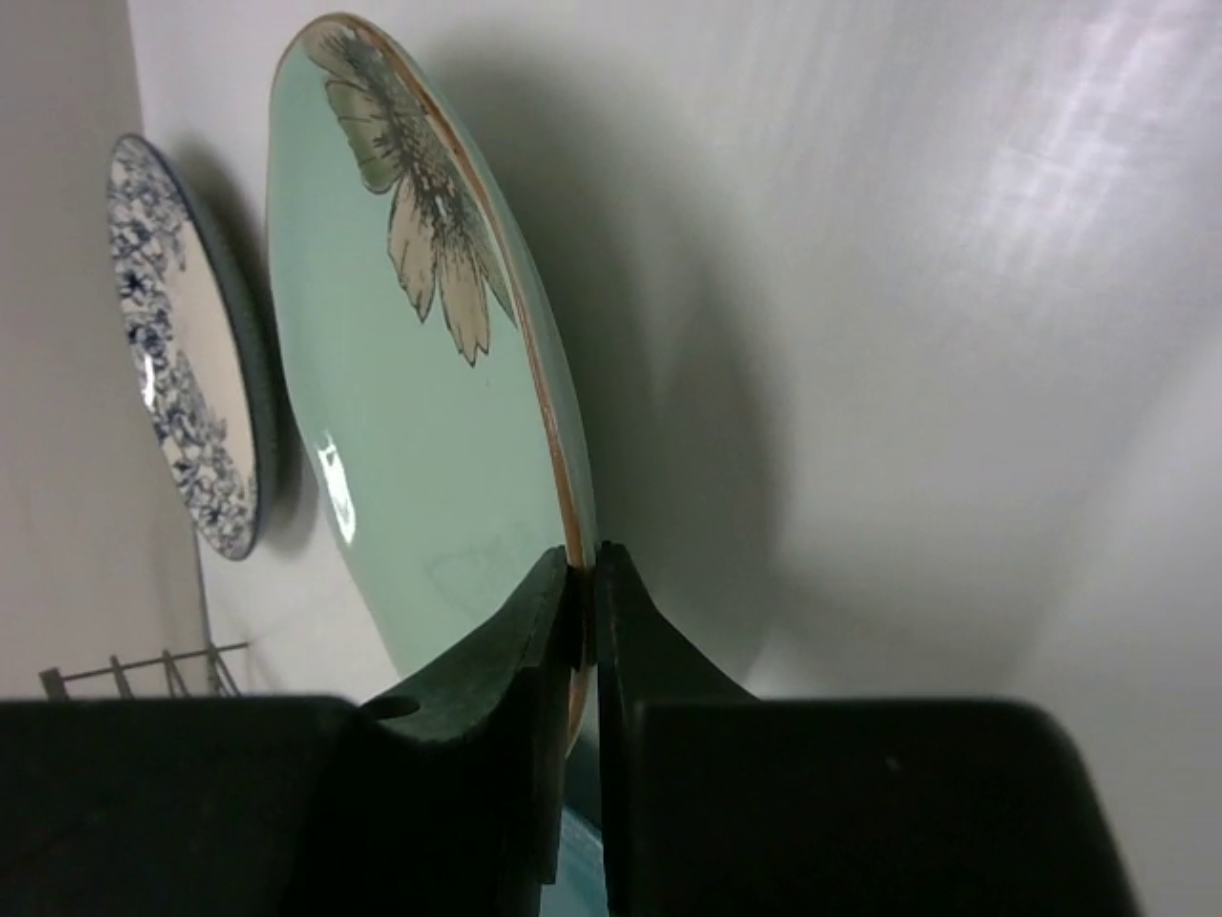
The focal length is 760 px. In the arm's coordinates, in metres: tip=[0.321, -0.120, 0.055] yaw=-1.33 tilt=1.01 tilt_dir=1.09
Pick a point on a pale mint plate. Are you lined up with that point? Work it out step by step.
Pale mint plate: at (426, 371)
Where the gripper would land if lowered vertically: (698, 524)
Offset right in the picture ≈ -0.091 m
Offset up in the picture ≈ 0.027 m
Picture right, in the arm's axes = (cos(yaw), sin(yaw)) = (cos(-1.33), sin(-1.33)) = (0.238, -0.971)
Picture up, in the arm's axes = (-sin(yaw), cos(yaw)) = (0.971, 0.238)
Move = offset right × picture right + offset up × picture up = -0.091 × (0.238, -0.971) + 0.027 × (0.971, 0.238) = (0.005, 0.095) m
Target = tip + move = (0.321, -0.120) + (0.005, 0.095) = (0.326, -0.025) m
Length of the move = √(0.005² + 0.095²) = 0.095 m
Lined up (within 0.02 m)? 0.095 ≥ 0.02, so no
